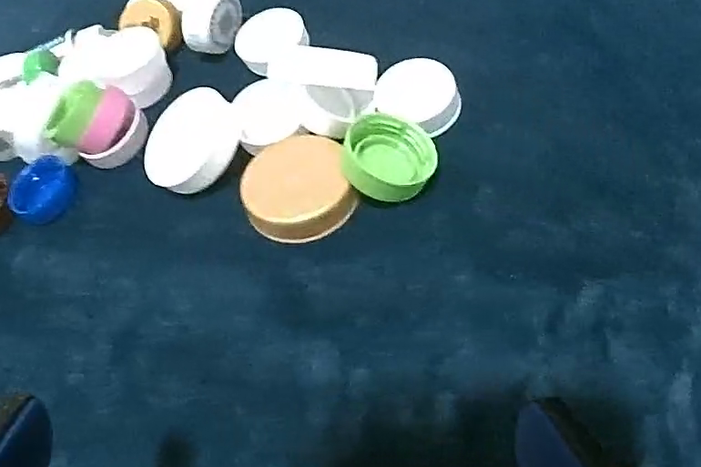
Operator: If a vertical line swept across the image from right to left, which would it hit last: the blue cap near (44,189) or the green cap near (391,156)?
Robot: the blue cap
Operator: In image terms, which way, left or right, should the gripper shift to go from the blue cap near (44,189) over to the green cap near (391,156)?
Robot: right
